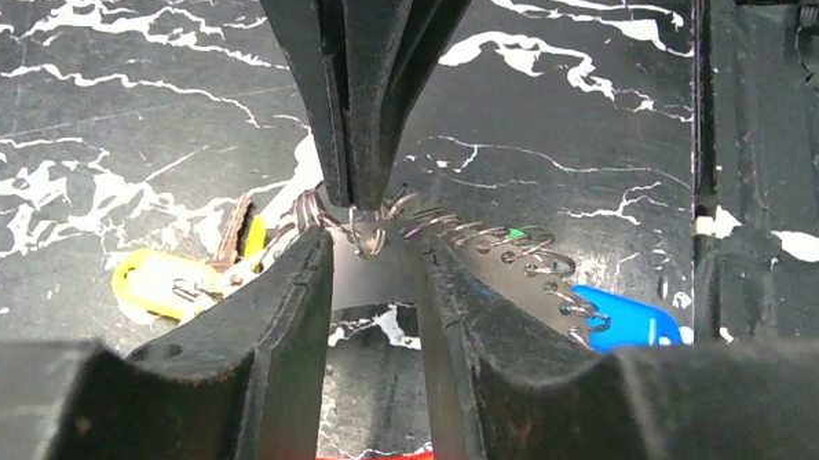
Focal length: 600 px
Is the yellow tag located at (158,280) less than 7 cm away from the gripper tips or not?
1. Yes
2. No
2.
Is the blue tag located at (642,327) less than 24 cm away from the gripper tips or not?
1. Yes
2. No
1.
